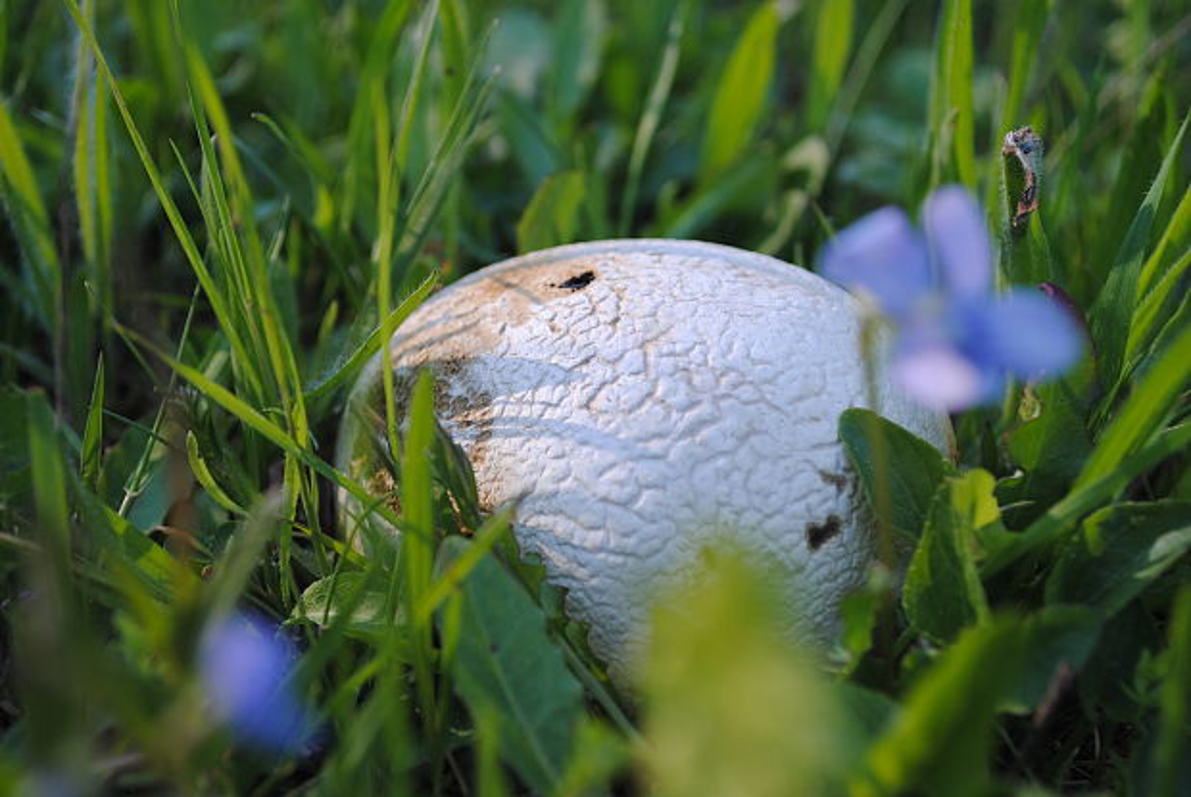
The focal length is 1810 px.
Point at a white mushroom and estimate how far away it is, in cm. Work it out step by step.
Position in the image: (652, 419)
Edge pixels: (392, 344), (946, 448)
Size in the image = √((946 − 392)² + (448 − 344)²) = 564 px
True size ≈ 7.4 cm
Distance from the camera = focal length × true size ÷ size in the image = 1810 × 7.4 ÷ 564 = 23.7 cm
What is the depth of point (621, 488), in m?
0.231
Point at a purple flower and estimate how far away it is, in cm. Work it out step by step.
Position in the image: (949, 304)
Edge pixels: (855, 223), (1042, 377)
Size in the image = √((1042 − 855)² + (377 − 223)²) = 242 px
True size ≈ 2.7 cm
Distance from the camera = focal length × true size ÷ size in the image = 1810 × 2.7 ÷ 242 = 20.2 cm
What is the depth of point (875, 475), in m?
0.234
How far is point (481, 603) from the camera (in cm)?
22.1
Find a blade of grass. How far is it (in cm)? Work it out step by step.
Position in the image: (1128, 277)
Edge pixels: (1109, 400), (1190, 112)
Size in the image = √((1190 − 1109)² + (400 − 112)²) = 299 px
True size ≈ 4.2 cm
Distance from the camera = focal length × true size ÷ size in the image = 1810 × 4.2 ÷ 299 = 25.4 cm
